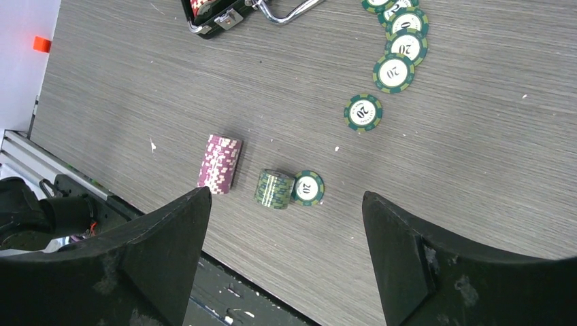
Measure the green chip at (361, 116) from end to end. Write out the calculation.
Physical size: about 4.0 cm
Edges: (354, 130), (372, 95)
Size in pixels = sqrt((372 - 354)^2 + (130 - 95)^2) = 39 px
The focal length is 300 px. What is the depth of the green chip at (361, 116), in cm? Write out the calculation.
Distance from the camera = focal length * physical size / size in pixels = 300 * 4.0 / 39 = 30.8 cm
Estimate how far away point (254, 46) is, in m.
0.367
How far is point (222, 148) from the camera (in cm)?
34.0
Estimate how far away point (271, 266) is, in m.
0.353
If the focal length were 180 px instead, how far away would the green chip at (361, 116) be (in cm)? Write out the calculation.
Distance from the camera = focal length * physical size / size in pixels = 180 * 4.0 / 39 = 18.5 cm
